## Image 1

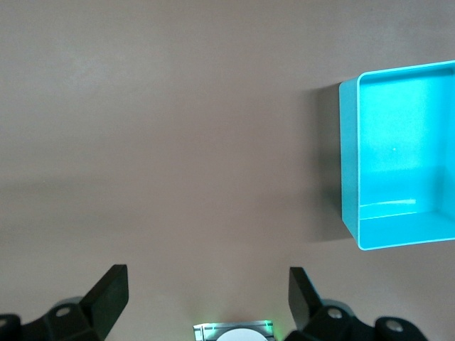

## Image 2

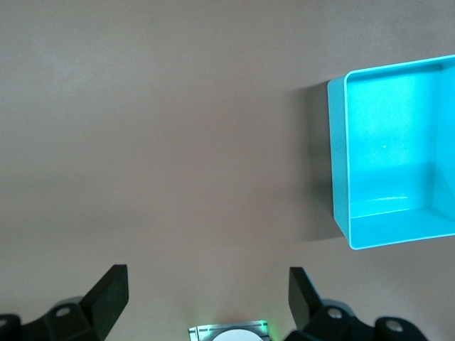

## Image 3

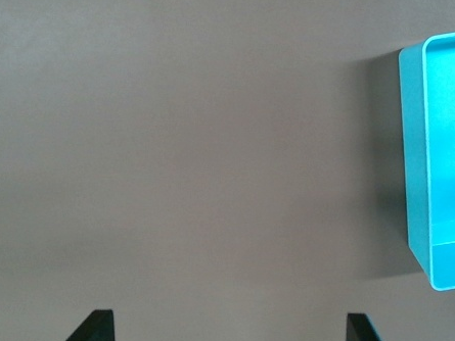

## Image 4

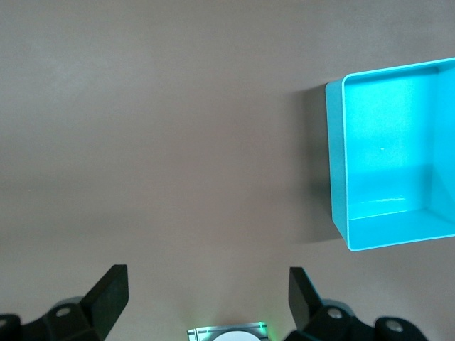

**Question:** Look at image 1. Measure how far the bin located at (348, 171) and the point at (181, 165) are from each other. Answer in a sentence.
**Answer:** As the crow flies, the bin located at (348, 171) to the point at (181, 165) is 13.3 inches.

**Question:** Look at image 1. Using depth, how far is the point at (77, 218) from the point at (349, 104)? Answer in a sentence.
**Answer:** The distance from the point at (77, 218) to the point at (349, 104) is 24.2 inches.

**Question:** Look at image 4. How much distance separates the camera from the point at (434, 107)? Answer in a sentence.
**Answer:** The range from the camera to the point at (434, 107) is 21.8 inches.

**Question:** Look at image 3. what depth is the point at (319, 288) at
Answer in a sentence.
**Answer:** The scene depth at the point at (319, 288) is 24.3 inches.

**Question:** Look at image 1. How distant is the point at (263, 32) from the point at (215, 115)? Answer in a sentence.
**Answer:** distance from the point at (215, 115) to the point at (263, 32) is roughly 7.1 inches

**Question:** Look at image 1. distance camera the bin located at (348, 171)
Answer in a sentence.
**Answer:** The bin located at (348, 171) lies at roughly 21.3 inches from the camera.

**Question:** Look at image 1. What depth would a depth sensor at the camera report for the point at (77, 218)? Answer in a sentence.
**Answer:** Looking through the camera, the point at (77, 218) is about 24.1 inches away.

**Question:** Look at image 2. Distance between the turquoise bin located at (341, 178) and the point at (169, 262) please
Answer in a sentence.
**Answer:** The Euclidean distance from the turquoise bin located at (341, 178) to the point at (169, 262) measures 16.4 inches.

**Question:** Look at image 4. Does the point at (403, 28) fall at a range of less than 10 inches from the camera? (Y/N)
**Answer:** N

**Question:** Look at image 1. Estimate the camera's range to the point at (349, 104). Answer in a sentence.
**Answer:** From where the picture was taken, the point at (349, 104) is about 19.6 inches away.

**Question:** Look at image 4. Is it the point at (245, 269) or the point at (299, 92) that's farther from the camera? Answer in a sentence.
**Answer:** Checking the point at (245, 269) against the point at (299, 92), the farther from the camera turns out to be the point at (245, 269).

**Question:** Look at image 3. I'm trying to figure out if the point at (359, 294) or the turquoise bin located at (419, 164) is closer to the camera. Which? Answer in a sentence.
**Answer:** The nearer to the camera, of the point at (359, 294) and the turquoise bin located at (419, 164), is the turquoise bin located at (419, 164).

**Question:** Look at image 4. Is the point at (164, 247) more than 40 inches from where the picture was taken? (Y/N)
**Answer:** N

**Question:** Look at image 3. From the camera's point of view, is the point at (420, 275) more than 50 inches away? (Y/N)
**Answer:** N

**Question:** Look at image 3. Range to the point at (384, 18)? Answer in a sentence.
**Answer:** Seen from the camera, the point at (384, 18) lies at a depth of 20.1 inches.

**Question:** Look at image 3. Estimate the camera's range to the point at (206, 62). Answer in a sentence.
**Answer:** The z-distance from the camera to the point at (206, 62) is 21.2 inches.

